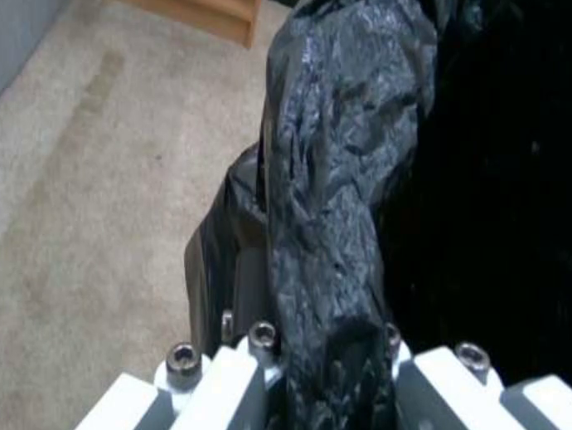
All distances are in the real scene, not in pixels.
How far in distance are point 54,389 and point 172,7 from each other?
0.815 meters

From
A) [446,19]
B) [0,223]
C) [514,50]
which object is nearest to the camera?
[446,19]

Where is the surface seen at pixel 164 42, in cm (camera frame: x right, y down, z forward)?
(-29.0, -30.8, 96.8)

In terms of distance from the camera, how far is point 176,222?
25.38 inches

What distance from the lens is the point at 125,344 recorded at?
19.52 inches

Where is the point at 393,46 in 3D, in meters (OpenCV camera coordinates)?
(0.030, -0.035, 0.118)

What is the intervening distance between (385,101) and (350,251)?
0.036m

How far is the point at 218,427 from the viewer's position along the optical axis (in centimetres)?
7.1

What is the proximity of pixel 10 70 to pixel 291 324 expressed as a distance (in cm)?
80.8

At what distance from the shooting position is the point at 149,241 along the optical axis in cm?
60.3

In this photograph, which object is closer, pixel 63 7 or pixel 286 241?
pixel 286 241

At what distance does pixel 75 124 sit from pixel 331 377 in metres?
0.735

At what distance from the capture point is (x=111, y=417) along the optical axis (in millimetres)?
73

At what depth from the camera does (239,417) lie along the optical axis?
0.077 m

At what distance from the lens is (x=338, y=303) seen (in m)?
0.090

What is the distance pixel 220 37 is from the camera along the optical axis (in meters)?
1.077

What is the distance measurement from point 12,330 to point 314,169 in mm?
499

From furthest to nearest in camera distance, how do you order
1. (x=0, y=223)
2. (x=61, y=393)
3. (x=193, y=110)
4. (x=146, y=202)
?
(x=193, y=110), (x=146, y=202), (x=0, y=223), (x=61, y=393)

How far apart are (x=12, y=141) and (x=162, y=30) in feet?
1.530

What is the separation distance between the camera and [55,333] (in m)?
0.472

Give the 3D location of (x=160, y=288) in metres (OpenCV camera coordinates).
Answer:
(-0.177, 0.078, 0.562)

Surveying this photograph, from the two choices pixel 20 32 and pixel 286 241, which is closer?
pixel 286 241

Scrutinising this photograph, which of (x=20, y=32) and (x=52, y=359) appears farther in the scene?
(x=20, y=32)
